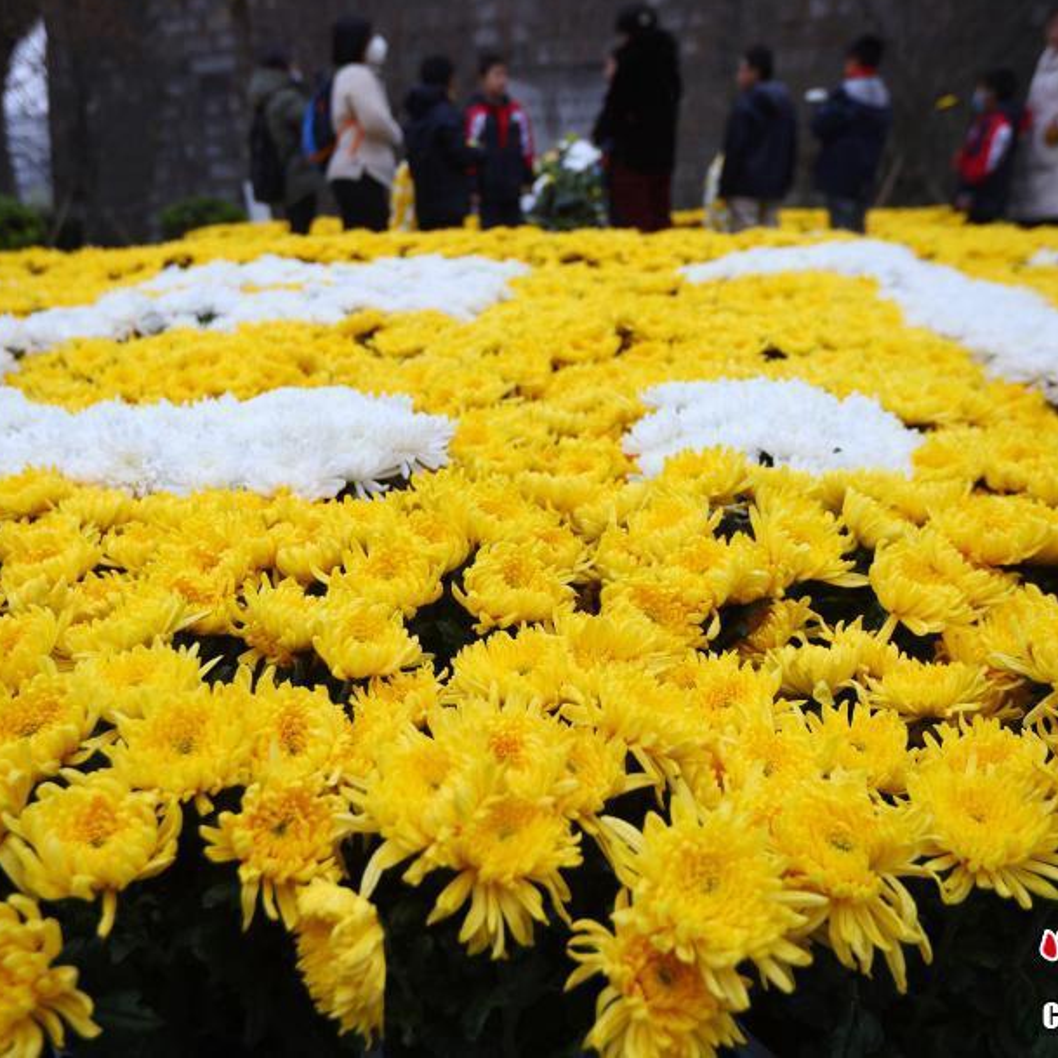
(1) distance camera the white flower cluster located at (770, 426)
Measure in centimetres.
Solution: That's 252.1 cm.
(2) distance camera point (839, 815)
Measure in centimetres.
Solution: That's 169.0 cm.
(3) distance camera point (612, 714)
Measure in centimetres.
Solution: That's 176.2 cm.
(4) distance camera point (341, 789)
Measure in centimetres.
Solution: That's 172.5 cm.
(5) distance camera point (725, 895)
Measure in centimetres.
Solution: That's 162.3 cm.
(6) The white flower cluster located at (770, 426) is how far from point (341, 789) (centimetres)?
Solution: roughly 137.9 cm
